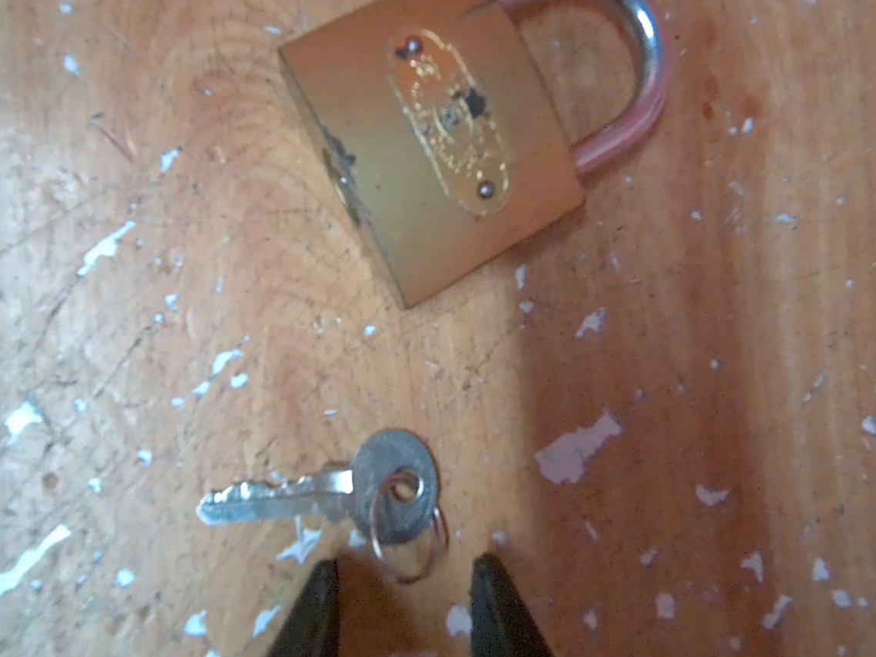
If the small silver key at (295, 494) and the shut brass padlock at (433, 131) were packed in a box in reverse order from how the photo shows them, which side would the small silver key at (295, 494) be on, right or left?
=> right
If an object sitting exactly at the photo's centre swapped places with the small silver key at (295, 494), which way would the small silver key at (295, 494) move, right or left?
=> right
